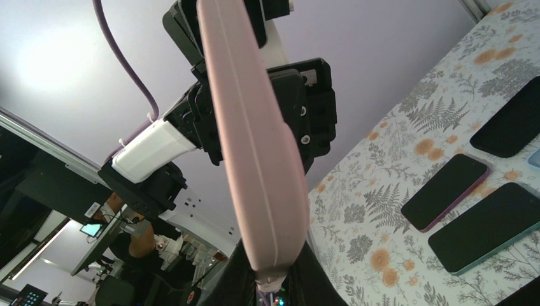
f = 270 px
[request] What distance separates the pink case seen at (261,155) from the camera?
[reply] 6.9cm
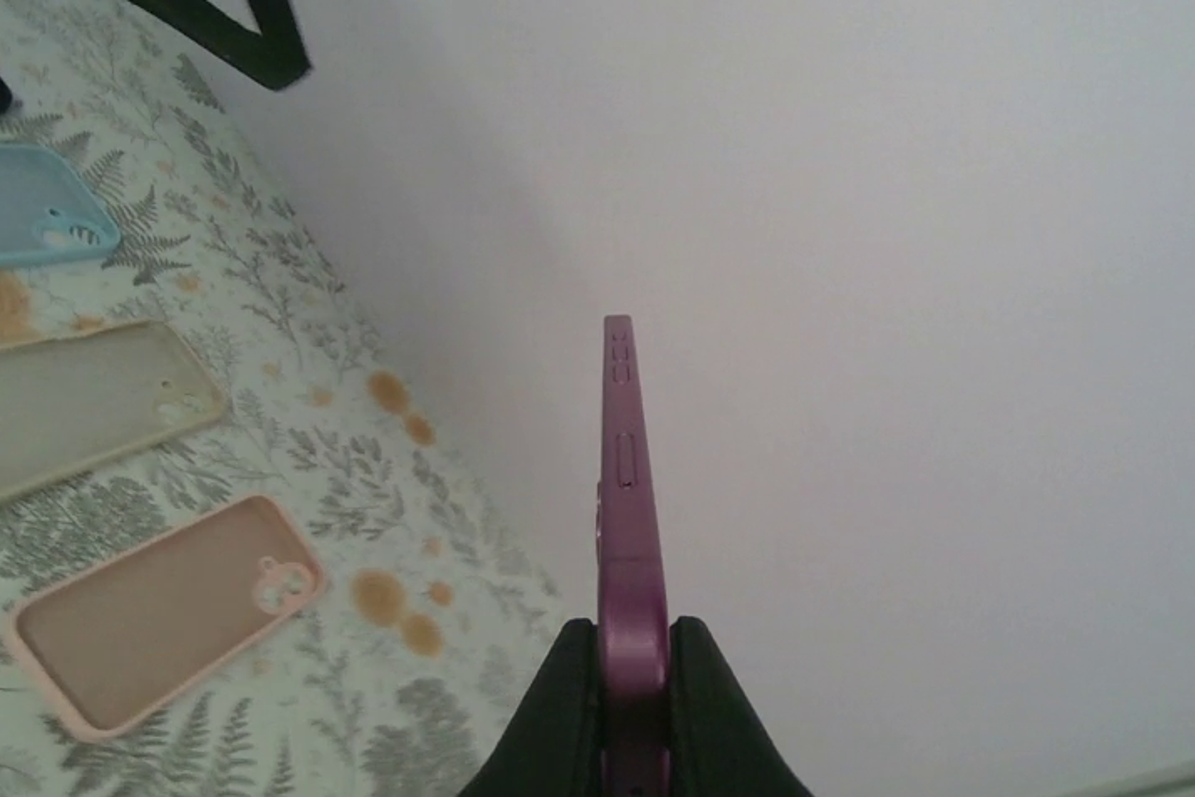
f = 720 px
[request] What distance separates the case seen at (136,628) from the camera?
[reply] 35.9cm
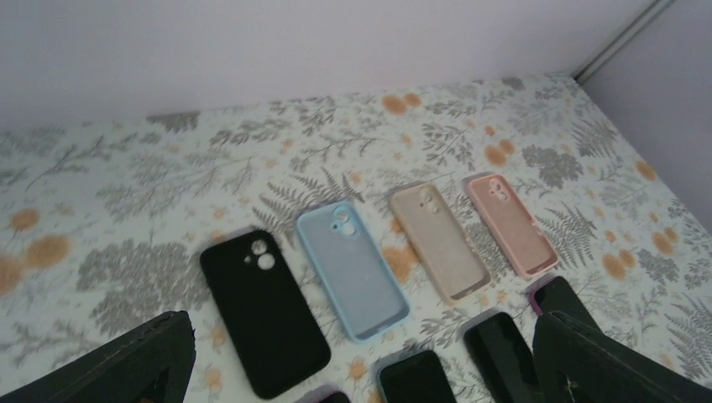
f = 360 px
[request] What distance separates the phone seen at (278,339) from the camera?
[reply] 33.6cm
